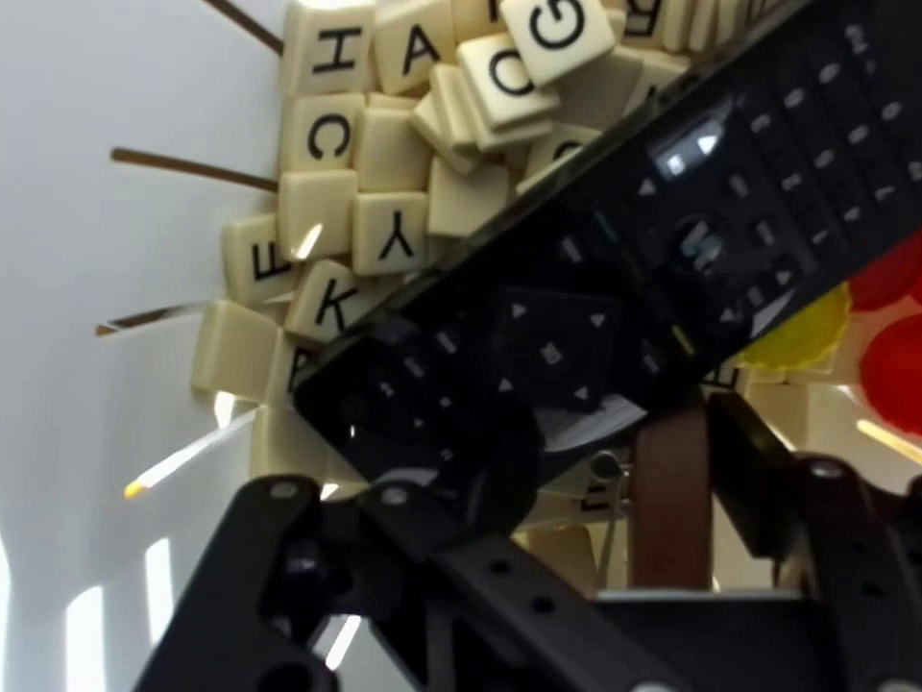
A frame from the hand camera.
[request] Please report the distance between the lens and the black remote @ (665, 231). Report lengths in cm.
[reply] 14.0cm.
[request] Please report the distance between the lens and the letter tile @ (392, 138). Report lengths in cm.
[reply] 15.7cm.
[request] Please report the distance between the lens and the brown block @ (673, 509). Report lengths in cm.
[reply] 14.8cm.
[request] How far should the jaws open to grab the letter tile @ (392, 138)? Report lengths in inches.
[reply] 0.7in.
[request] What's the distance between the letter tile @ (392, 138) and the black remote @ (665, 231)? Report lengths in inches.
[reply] 2.5in.
